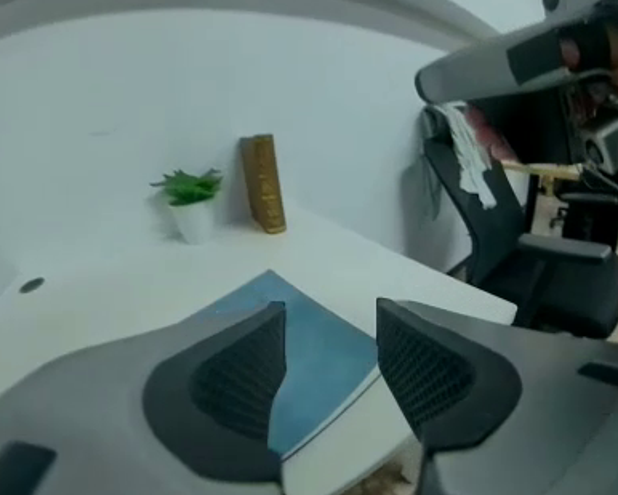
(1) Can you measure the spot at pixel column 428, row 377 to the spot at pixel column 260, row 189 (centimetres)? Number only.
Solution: 48.5
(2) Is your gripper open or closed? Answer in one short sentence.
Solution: Your gripper is open.
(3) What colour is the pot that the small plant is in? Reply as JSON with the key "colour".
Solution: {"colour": "white"}
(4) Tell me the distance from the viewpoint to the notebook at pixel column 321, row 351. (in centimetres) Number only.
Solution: 27.4
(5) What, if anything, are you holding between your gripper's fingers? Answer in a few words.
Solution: Nothing.
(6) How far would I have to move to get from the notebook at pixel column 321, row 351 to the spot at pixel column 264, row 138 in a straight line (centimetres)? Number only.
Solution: 39.1
